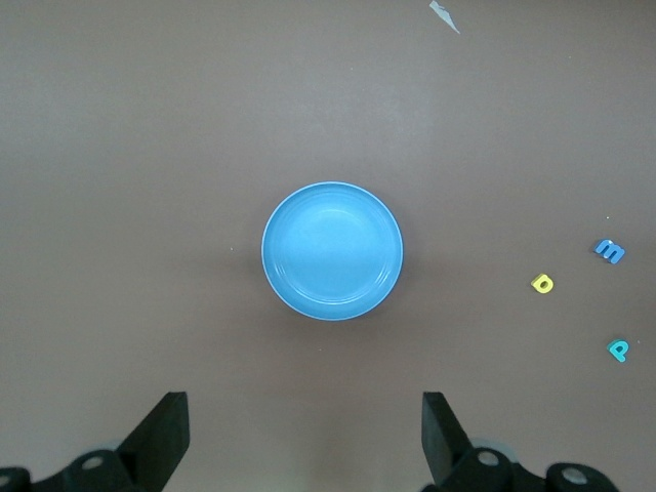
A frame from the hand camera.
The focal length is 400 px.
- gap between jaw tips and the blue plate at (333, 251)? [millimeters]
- My estimate: 413 millimeters.
